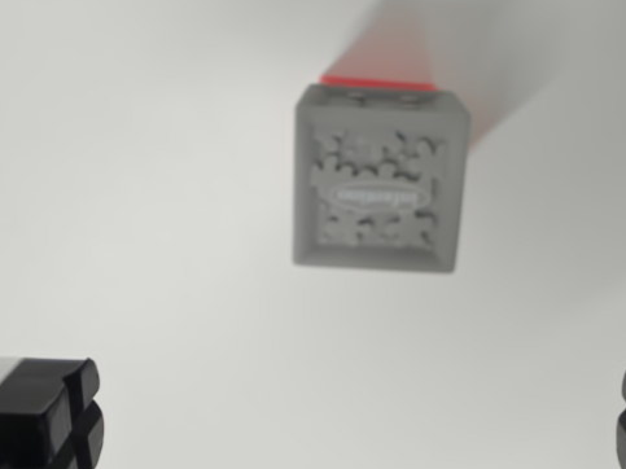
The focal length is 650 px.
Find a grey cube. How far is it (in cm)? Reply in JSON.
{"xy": [381, 152], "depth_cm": 20.8}
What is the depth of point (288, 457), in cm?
36.8
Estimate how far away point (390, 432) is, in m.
0.363
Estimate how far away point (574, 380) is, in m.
0.353
